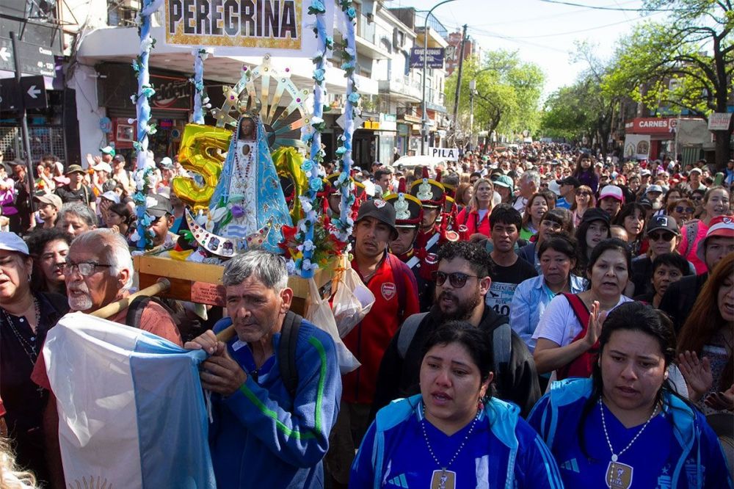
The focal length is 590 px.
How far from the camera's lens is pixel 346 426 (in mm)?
3785

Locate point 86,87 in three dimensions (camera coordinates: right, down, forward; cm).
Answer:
(-660, -371, 1382)

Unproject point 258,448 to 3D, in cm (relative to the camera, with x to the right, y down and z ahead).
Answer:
(-42, 78, 226)

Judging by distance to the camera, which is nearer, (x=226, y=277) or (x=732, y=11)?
(x=226, y=277)

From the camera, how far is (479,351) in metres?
2.23

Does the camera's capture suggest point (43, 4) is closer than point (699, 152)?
Yes

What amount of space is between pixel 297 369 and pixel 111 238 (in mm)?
1084

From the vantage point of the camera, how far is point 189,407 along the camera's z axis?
2.09 meters

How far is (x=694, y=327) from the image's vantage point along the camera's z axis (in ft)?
9.75

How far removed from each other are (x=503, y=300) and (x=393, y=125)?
2689 cm

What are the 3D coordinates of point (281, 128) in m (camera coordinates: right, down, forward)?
(-0.56, -0.76, 3.86)

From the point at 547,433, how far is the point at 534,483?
0.28 meters

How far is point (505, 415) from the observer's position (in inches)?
85.4

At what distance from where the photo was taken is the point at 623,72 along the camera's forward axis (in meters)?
22.3

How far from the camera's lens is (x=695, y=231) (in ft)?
18.0

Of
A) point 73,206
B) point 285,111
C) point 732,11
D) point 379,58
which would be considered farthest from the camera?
point 379,58

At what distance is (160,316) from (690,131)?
34833 millimetres

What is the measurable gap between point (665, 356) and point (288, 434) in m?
1.46

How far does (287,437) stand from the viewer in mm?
2162

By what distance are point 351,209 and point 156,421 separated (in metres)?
2.50

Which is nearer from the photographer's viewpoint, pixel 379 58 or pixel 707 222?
pixel 707 222

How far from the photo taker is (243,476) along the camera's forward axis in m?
2.24

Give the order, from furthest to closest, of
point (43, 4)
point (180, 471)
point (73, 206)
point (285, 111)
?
point (43, 4) > point (73, 206) > point (285, 111) > point (180, 471)
